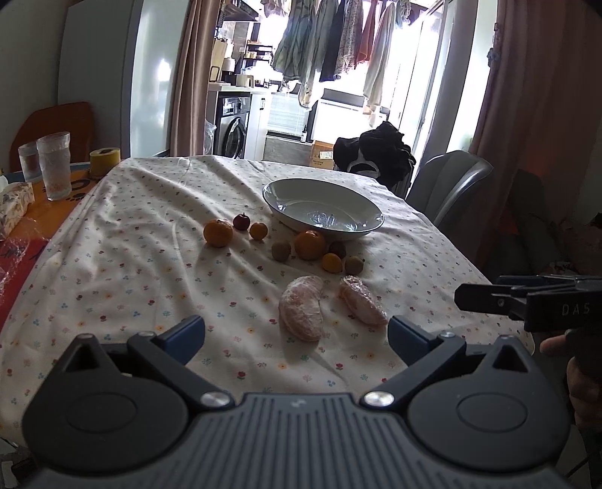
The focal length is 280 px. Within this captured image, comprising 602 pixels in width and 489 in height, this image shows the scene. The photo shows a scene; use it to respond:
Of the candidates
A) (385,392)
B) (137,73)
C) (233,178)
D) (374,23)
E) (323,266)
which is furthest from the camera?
(374,23)

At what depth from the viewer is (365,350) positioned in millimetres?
261

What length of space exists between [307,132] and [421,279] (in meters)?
2.811

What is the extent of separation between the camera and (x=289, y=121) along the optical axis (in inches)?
112.64

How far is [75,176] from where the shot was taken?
0.496 m

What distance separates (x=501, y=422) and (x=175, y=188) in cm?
53.1

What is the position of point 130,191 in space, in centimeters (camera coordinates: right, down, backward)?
(-31.4, -11.3, -45.4)

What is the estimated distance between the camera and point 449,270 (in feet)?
1.384

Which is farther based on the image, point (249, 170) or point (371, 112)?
point (371, 112)

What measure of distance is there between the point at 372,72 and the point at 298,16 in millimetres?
779

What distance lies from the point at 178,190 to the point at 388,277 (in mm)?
384

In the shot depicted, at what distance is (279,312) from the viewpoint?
0.932ft

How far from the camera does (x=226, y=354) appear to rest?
0.228m

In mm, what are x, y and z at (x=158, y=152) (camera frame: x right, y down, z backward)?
(-669, -476, -1184)

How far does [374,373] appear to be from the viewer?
0.779ft

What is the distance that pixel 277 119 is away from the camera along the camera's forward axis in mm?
2852

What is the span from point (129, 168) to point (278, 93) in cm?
258.8

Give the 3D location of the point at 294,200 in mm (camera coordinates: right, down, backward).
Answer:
(-5, -92, -509)

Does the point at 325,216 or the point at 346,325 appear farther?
the point at 325,216

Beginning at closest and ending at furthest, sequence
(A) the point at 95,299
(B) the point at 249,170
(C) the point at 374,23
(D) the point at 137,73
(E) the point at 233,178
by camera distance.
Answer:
(A) the point at 95,299
(E) the point at 233,178
(B) the point at 249,170
(D) the point at 137,73
(C) the point at 374,23

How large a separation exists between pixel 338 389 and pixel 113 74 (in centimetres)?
126.4

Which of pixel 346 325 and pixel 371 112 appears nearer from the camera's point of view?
pixel 346 325

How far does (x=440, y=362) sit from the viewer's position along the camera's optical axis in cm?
7.2
